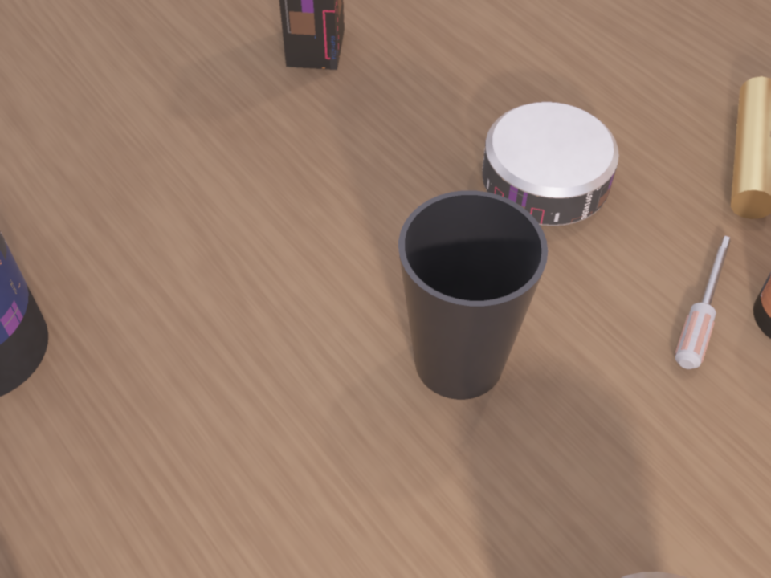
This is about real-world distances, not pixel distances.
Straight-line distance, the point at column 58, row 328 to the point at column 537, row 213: 30 centimeters.
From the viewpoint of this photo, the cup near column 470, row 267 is 52 centimeters away.
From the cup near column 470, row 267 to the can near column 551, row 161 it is 12 centimeters.
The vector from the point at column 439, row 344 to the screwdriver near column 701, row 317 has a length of 17 centimeters.
